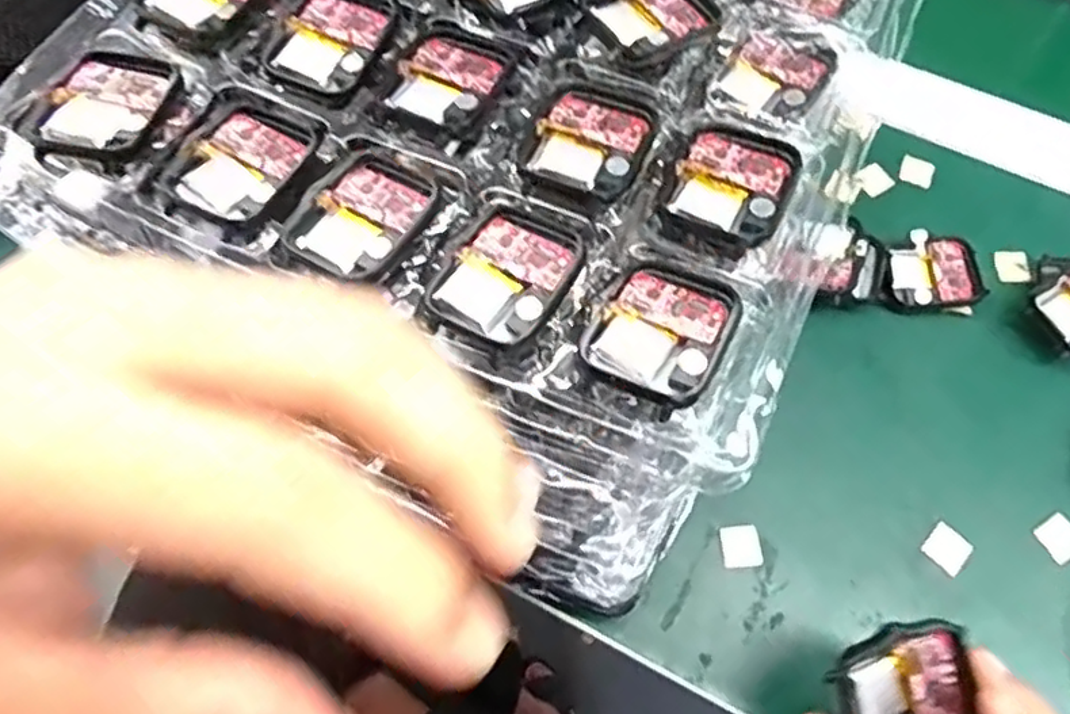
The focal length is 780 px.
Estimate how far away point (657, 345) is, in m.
0.214
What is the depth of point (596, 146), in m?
0.245
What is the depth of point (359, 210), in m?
0.237
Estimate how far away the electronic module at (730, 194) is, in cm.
24.3
